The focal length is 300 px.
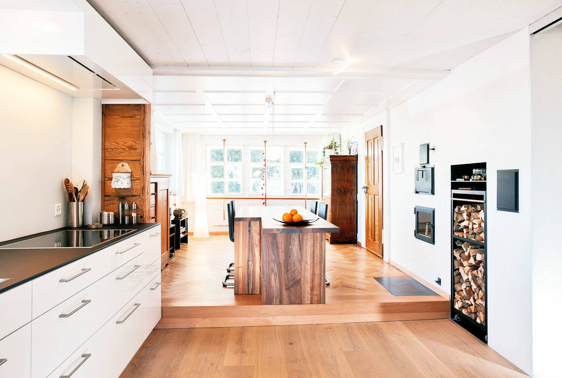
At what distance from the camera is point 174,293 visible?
3.19 metres

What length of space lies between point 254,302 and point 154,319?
2.92ft

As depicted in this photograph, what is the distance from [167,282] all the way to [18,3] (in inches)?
112

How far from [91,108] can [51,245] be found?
56.9 inches

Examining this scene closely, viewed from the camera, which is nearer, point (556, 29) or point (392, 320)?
point (556, 29)

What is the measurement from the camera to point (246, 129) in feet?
21.5

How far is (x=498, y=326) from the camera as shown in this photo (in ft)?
7.82

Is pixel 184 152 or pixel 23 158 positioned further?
pixel 184 152

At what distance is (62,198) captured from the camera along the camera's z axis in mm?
2521

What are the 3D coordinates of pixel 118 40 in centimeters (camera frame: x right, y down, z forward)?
(-120, -110, 225)

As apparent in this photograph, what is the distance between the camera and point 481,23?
2148mm

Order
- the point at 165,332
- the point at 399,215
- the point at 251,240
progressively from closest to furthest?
1. the point at 165,332
2. the point at 251,240
3. the point at 399,215

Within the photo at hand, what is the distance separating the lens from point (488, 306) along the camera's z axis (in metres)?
2.50

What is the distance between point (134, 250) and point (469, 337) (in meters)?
2.83

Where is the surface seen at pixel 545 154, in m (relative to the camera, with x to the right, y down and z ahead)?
(1.83, -0.24, 2.11)

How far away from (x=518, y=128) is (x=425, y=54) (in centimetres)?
99

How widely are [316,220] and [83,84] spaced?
237cm

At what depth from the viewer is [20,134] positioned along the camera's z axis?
82.3 inches

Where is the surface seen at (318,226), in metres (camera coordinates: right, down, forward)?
(0.35, 0.35, 2.81)

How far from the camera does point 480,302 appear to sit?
8.58ft

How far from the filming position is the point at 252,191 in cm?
721

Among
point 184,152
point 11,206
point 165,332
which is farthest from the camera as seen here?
point 184,152

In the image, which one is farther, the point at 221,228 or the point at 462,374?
the point at 221,228
